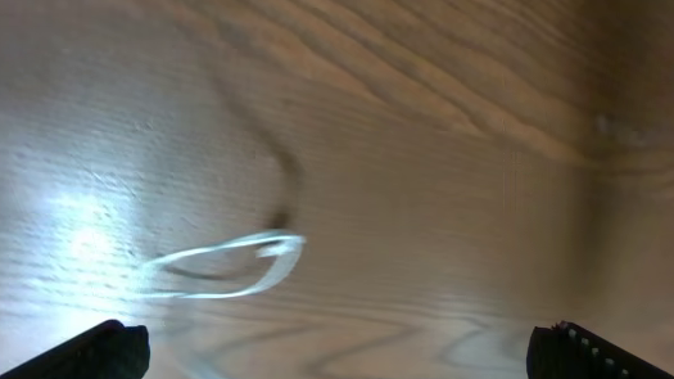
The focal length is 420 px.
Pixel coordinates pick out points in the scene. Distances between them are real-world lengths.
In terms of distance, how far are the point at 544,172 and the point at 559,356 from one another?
29.7 cm

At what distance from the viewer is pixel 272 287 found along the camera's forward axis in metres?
0.295

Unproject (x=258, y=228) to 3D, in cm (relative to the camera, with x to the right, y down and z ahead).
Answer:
(-5.1, 2.5, 27.0)

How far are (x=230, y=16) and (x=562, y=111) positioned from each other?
10.33 inches

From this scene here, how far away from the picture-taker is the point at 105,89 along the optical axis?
20.5cm

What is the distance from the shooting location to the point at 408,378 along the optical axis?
405mm

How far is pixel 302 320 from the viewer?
0.319 meters

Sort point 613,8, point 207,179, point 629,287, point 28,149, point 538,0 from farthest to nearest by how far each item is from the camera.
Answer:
point 629,287 > point 613,8 > point 538,0 > point 207,179 > point 28,149

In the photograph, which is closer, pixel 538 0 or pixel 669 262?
pixel 538 0

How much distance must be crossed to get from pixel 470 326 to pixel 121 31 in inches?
14.91

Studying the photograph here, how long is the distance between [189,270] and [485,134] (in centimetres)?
22.8

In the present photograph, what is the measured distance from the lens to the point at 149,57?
20.6cm

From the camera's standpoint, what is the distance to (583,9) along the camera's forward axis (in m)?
0.294

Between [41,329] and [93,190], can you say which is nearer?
[93,190]

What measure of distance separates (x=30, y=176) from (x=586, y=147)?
1.310 ft

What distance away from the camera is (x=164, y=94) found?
21.6 centimetres

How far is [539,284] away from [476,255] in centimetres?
11.1

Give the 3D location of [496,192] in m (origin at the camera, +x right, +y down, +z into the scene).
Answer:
(0.130, 0.002, 0.340)

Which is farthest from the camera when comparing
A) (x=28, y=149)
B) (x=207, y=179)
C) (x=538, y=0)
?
(x=538, y=0)

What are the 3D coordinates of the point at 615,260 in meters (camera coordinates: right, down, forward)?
(0.313, 0.079, 0.461)

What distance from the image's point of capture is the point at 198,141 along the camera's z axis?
0.232 metres

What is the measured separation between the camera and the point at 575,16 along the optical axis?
0.966 feet

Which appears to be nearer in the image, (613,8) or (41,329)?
(41,329)
